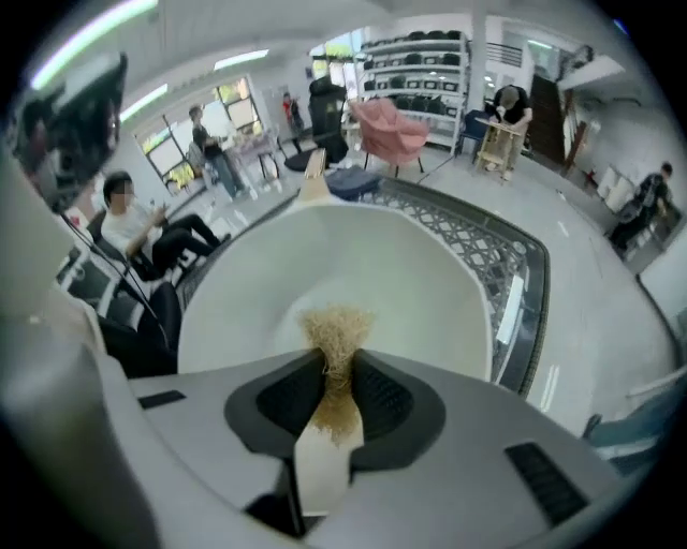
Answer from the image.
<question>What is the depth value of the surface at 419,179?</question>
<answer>The camera sees the surface at 419,179 at a depth of 1.6 m.</answer>
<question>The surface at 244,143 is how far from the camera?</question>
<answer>The surface at 244,143 lies at roughly 1.6 m from the camera.</answer>
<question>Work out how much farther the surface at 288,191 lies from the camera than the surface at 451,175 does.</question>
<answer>The additional distance from the camera to the surface at 288,191, beyond the surface at 451,175, is 0.5 m.</answer>
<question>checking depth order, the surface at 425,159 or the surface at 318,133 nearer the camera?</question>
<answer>From the camera's viewpoint, the closer of the surface at 425,159 and the surface at 318,133 is the surface at 318,133.</answer>
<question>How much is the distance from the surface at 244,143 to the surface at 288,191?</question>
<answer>Straight-line distance, the surface at 244,143 to the surface at 288,191: 0.9 m.</answer>
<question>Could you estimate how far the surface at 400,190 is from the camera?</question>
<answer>From the viewpoint of this photo, the surface at 400,190 is 0.4 m away.</answer>
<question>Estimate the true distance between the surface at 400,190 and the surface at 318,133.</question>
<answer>The distance separating the surface at 400,190 and the surface at 318,133 is roughly 1.6 m.</answer>
